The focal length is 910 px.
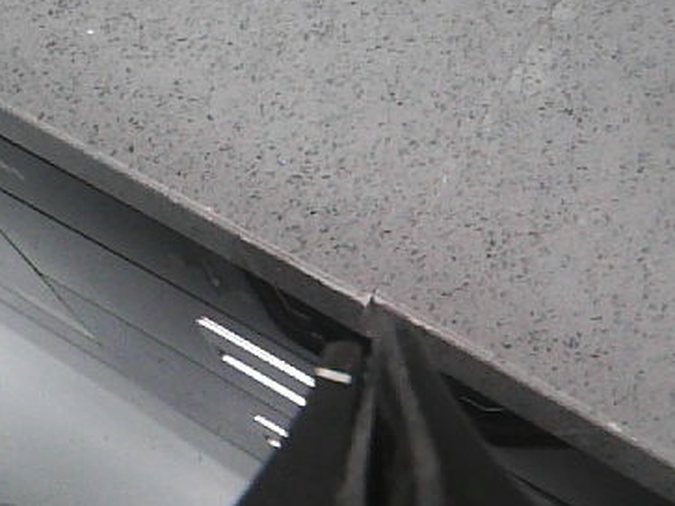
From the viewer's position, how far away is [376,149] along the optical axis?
0.376 m

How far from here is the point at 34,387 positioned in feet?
4.117

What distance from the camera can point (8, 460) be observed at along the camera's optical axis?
1217mm

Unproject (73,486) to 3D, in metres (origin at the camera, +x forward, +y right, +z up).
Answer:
(1.196, -0.329, -0.288)

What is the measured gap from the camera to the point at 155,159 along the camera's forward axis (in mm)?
381

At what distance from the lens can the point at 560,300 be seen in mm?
342

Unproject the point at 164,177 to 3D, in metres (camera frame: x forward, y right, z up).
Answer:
(0.377, -0.071, 0.031)

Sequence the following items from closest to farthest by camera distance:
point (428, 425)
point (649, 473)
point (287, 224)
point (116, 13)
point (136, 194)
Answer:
point (428, 425) → point (649, 473) → point (287, 224) → point (136, 194) → point (116, 13)

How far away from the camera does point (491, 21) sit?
0.400m

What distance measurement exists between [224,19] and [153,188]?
90 millimetres

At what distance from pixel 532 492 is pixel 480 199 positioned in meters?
0.202

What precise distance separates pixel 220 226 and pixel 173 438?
0.894 metres

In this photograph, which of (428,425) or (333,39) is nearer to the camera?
(428,425)

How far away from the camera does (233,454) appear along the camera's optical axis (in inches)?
47.15

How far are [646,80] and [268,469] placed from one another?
0.338 meters

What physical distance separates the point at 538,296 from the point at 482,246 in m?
0.028

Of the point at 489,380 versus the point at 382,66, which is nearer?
the point at 489,380

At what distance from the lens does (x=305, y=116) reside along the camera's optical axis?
38.5 cm

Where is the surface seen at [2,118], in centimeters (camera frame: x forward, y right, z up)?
(40.9, -14.9, 6.0)

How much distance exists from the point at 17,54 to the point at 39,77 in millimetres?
18

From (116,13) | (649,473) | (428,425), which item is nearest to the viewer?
(428,425)

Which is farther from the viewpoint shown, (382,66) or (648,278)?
(382,66)

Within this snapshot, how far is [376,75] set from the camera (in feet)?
1.286
